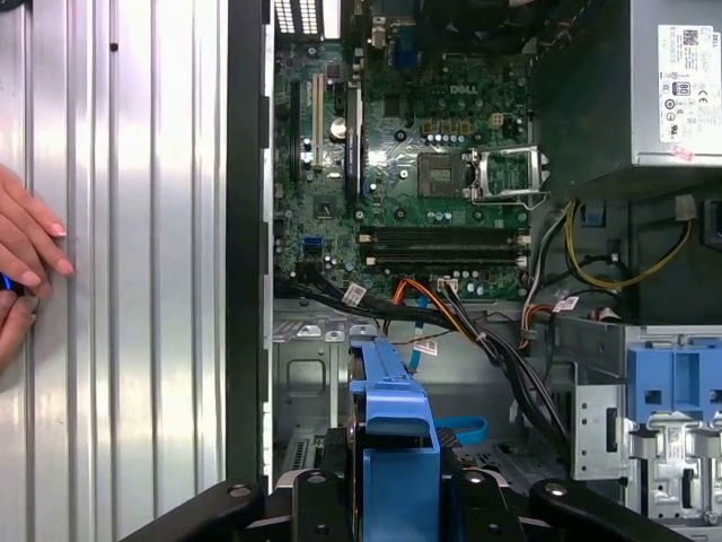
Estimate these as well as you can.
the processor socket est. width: 2 in
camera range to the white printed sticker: 12 in
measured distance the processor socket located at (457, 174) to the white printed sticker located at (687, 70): 7 in
